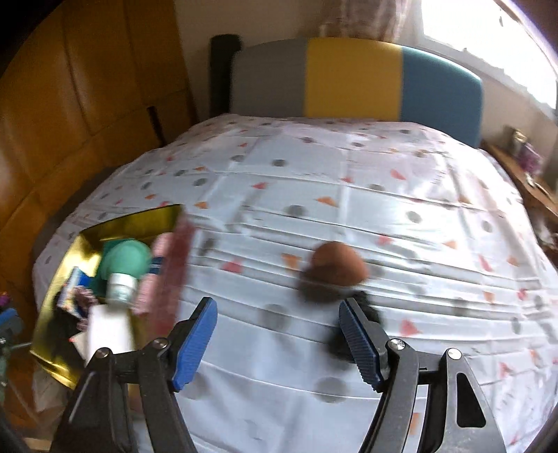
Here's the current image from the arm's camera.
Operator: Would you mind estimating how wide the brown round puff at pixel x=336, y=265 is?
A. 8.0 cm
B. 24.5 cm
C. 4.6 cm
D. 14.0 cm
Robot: C
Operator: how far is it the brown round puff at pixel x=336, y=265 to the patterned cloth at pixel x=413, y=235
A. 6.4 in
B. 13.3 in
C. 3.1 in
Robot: A
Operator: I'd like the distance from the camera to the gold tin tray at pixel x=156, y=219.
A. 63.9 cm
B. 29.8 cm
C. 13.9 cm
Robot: B
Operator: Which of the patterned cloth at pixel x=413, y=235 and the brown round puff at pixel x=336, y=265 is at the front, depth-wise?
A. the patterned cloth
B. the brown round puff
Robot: B
